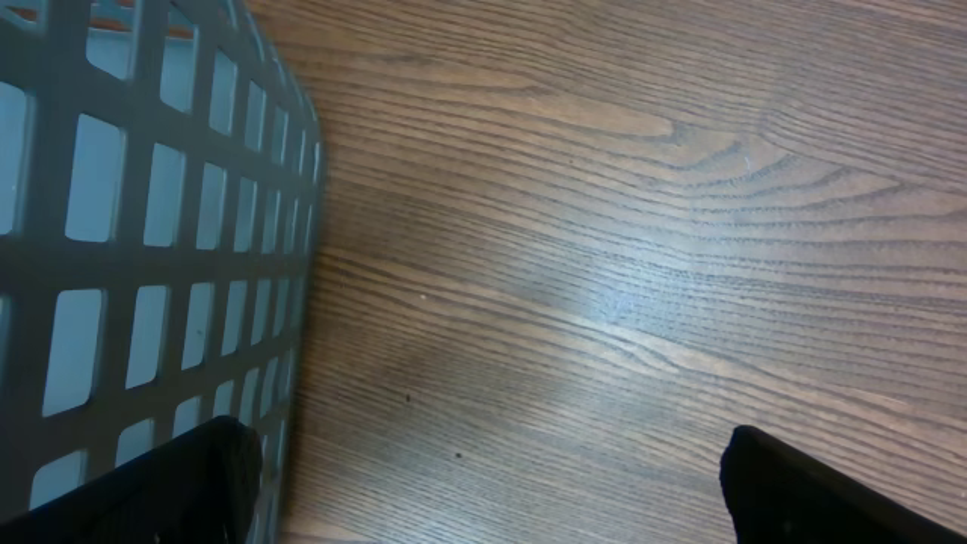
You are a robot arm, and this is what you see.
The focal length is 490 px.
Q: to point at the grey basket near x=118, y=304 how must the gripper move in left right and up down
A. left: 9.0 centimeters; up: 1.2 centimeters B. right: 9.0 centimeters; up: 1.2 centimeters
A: A
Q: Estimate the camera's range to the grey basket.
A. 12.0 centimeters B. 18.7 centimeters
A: A
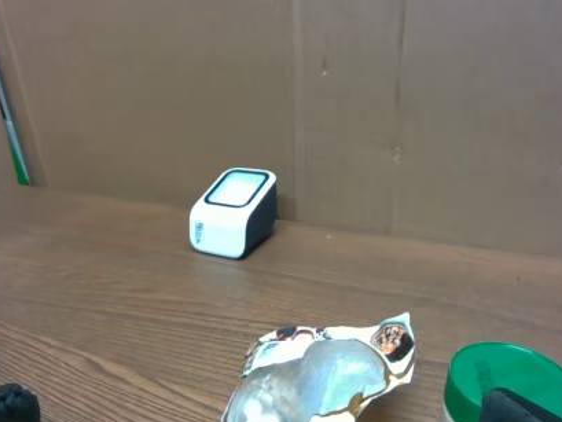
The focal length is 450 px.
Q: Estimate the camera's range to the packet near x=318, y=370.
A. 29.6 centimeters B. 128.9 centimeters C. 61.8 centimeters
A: A
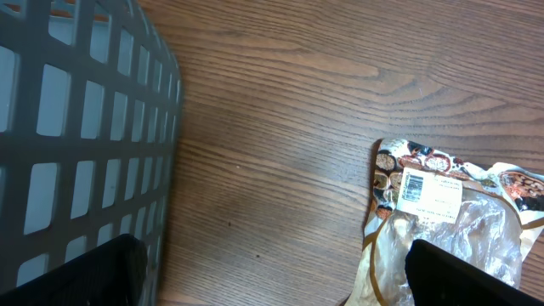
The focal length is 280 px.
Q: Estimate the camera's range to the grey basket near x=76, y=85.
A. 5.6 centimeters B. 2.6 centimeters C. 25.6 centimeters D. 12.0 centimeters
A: D
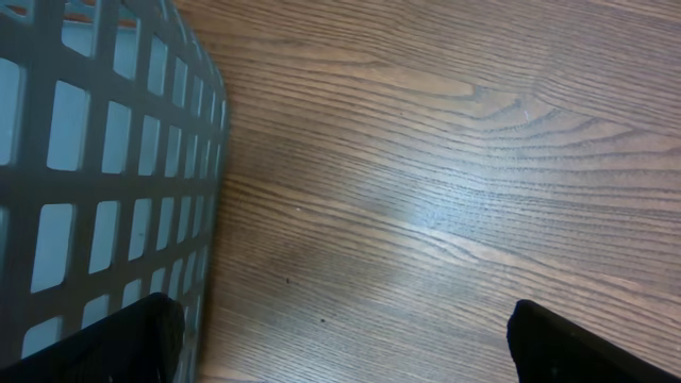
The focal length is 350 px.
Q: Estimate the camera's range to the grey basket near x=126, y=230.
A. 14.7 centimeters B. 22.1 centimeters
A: A
